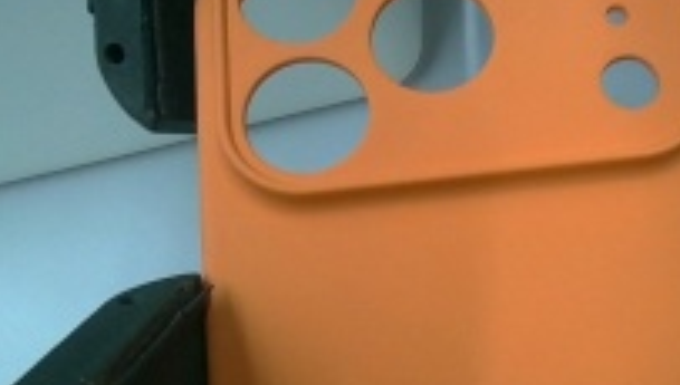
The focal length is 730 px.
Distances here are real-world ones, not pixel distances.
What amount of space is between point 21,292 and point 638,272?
27.6 cm

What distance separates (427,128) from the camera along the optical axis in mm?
90

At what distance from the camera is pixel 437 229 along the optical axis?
3.43 inches

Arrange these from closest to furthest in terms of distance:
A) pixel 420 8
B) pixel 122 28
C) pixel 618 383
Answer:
pixel 618 383 → pixel 122 28 → pixel 420 8

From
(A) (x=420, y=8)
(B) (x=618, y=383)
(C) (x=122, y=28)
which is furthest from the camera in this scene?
(A) (x=420, y=8)

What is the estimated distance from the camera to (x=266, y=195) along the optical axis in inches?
3.59

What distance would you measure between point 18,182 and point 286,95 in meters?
0.15

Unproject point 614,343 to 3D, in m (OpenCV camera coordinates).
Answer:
(0.032, 0.017, 0.080)

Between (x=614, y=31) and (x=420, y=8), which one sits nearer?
(x=614, y=31)

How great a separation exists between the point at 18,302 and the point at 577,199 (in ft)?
0.88

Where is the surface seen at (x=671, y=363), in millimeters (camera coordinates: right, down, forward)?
(38, 20, 79)

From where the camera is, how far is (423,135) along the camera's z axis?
3.55 inches

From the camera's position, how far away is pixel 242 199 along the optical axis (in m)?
0.09

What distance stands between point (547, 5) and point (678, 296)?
0.04m

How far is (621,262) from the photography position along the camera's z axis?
83mm

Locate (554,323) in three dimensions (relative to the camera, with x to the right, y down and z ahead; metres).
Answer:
(0.025, 0.015, 0.082)

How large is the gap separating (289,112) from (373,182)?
0.20 metres

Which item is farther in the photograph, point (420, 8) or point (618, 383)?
point (420, 8)

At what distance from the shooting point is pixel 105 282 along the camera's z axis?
28.8 cm

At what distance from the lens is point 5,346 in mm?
291

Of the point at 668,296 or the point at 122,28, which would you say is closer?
the point at 668,296

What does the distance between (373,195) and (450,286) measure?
0.57 inches

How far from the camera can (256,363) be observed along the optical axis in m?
0.09
